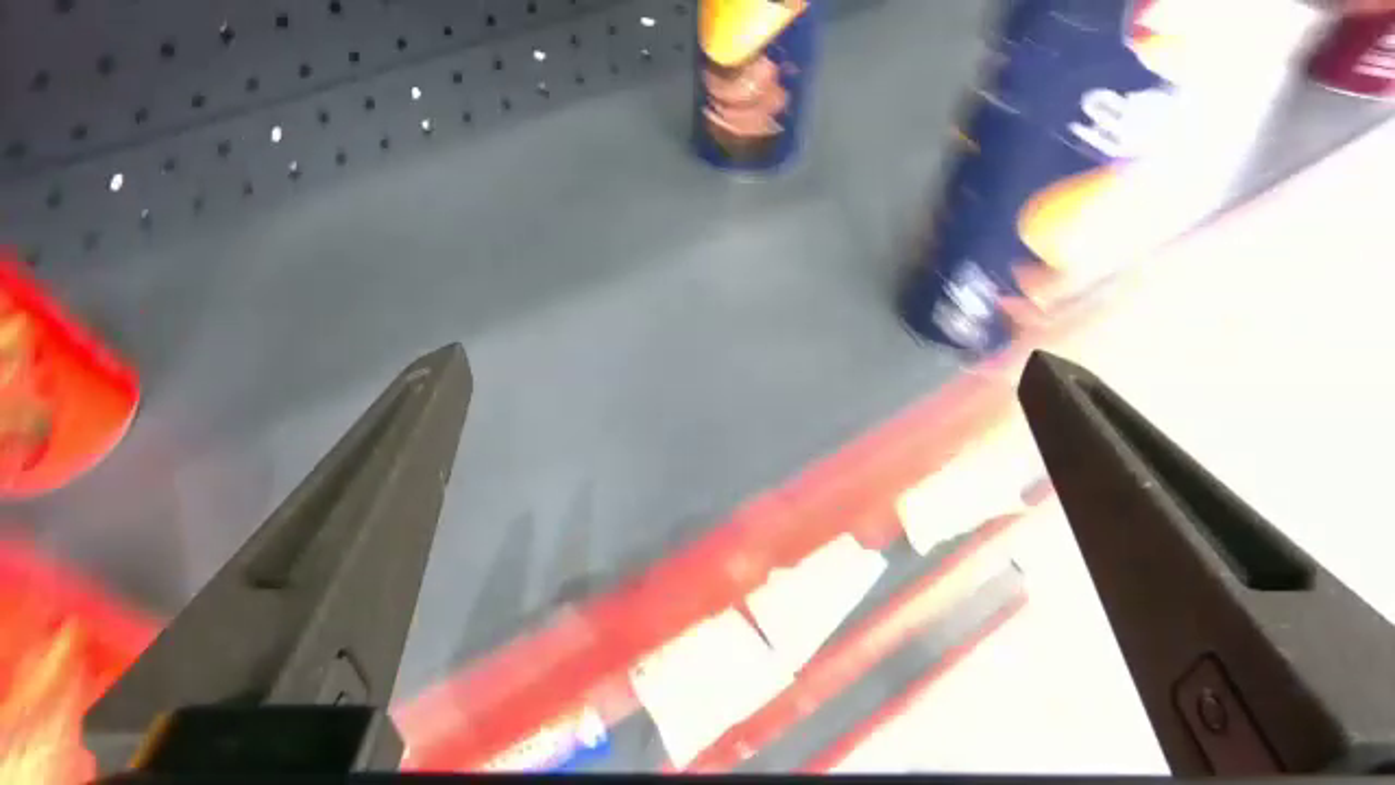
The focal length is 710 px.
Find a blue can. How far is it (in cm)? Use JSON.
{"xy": [1073, 97], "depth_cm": 22.7}
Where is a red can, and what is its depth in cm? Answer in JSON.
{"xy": [1354, 55], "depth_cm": 45.6}
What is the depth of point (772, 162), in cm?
40.4
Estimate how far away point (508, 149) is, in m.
0.42
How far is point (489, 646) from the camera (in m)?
0.24
